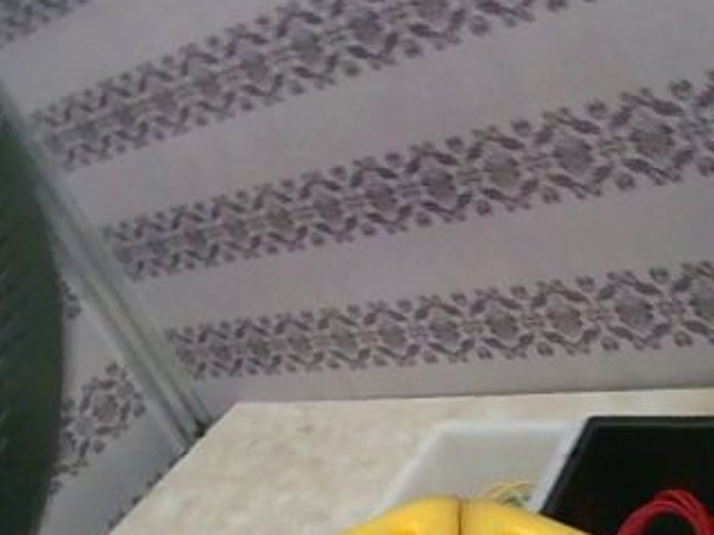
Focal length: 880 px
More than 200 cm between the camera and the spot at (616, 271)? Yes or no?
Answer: No.
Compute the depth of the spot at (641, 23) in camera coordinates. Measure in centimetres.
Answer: About 52.6 cm.
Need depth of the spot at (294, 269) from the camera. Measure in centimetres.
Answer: About 83.2 cm.
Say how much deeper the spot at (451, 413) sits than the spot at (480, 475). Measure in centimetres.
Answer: About 16.7 cm.
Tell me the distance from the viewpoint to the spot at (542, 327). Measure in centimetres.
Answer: About 70.6 cm.
